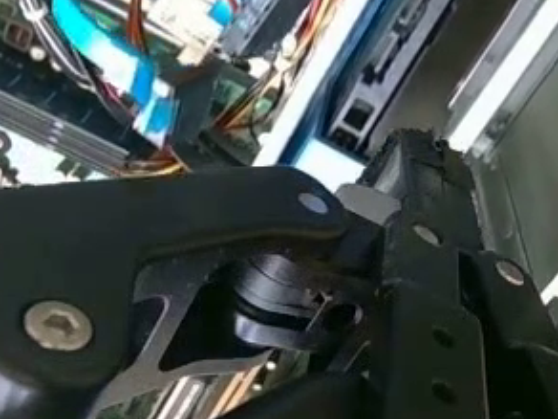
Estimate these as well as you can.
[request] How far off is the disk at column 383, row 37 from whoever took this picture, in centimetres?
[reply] 17.5 centimetres.
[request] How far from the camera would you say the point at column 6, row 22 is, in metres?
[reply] 0.330 metres.
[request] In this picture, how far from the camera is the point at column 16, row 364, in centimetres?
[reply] 6.8 centimetres.
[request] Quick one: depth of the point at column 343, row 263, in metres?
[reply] 0.115 metres.
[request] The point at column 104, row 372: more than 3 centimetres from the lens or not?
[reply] Yes.
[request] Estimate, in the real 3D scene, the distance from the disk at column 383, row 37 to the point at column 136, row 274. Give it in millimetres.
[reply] 108 millimetres.
